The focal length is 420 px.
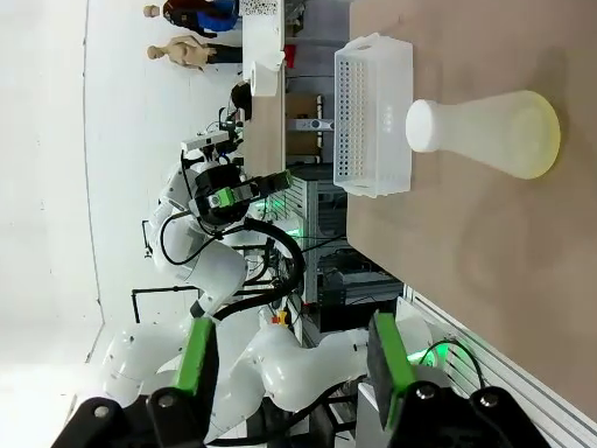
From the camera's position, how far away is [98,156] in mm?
3953

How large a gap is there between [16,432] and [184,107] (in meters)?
3.423

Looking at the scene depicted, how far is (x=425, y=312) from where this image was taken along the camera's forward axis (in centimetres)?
93.3

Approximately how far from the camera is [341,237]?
1.990 m

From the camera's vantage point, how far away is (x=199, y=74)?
4.100 meters

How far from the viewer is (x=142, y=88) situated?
155.39 inches

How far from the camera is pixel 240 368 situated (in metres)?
0.856

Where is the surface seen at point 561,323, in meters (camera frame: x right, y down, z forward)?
(0.301, 0.113, 0.410)

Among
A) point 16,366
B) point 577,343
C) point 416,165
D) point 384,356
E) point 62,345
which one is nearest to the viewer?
point 384,356

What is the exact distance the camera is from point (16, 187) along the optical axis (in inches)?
147.21

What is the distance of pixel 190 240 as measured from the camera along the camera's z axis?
2.238ft

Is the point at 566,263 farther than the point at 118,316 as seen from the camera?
No

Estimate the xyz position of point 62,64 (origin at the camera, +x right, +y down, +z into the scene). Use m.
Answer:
(-2.386, -1.631, 3.632)

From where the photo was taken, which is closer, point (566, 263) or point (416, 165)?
point (566, 263)

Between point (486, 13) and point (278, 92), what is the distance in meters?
1.261

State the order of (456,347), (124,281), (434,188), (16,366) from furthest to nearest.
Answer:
(124,281)
(16,366)
(456,347)
(434,188)

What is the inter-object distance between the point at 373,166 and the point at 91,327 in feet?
14.183

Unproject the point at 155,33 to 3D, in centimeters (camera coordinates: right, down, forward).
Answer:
(-144.1, -195.5, 385.8)

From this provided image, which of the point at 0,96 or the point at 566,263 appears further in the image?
the point at 0,96

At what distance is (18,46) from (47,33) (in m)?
0.351

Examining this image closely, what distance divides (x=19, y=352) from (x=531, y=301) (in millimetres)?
4519

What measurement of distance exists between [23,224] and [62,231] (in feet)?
1.492

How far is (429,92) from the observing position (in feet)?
2.154
